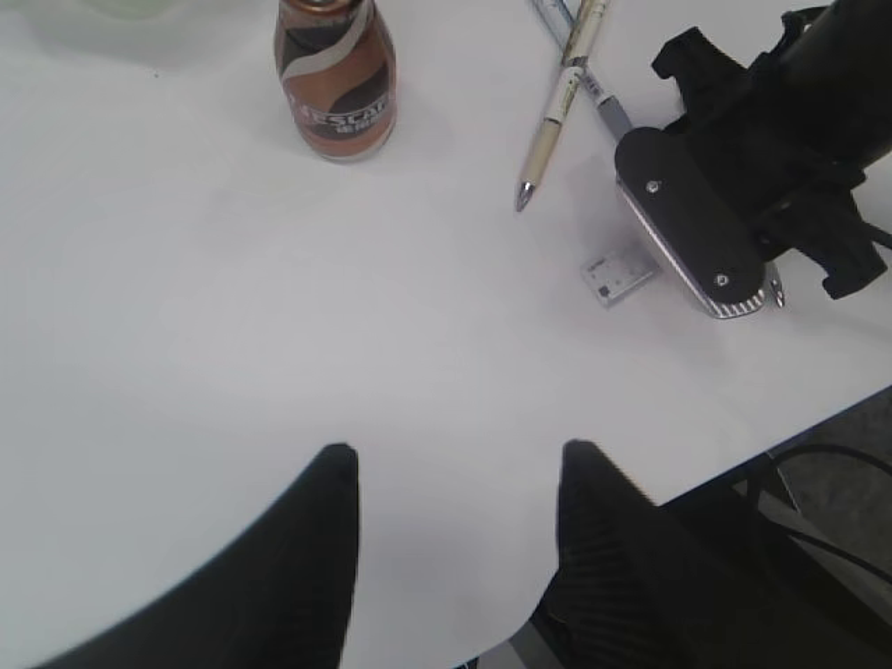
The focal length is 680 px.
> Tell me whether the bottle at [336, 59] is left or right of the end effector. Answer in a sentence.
Aligning the TCP with the bottle at [336, 59] requires a shift to the left.
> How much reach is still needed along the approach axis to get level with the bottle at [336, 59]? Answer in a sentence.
The remaining forward travel before the fingers are even with the bottle at [336, 59] is 21.6 centimetres.
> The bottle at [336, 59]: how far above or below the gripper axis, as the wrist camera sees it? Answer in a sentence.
In the gripper's frame, the bottle at [336, 59] sits relative to its pointing line, up or down, at 6.8 centimetres up.
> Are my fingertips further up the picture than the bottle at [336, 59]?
No.
